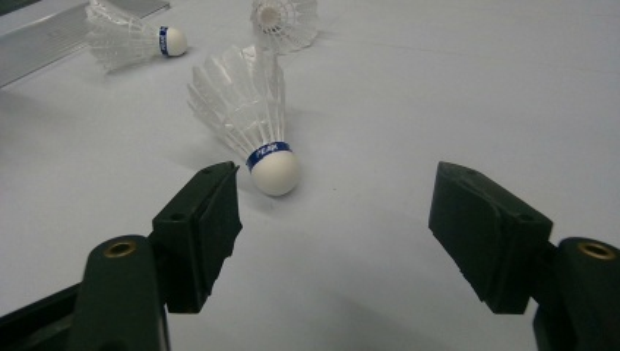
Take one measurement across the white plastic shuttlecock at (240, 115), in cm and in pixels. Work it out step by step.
Actual span ≈ 6.9 cm
Endpoints: (228, 49), (250, 171)
Apparent span = √((250 - 228)² + (171 - 49)²) = 124 px
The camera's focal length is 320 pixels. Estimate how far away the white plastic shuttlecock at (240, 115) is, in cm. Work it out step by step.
Distance = focal length · actual span / apparent span = 320 · 6.9 / 124 = 17.8 cm
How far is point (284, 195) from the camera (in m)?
0.175
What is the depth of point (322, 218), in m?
0.162
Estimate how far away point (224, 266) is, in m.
0.148
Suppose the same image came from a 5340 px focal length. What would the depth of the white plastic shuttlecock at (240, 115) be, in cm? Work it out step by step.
Distance = focal length · actual span / apparent span = 5340 · 6.9 / 124 = 297.1 cm
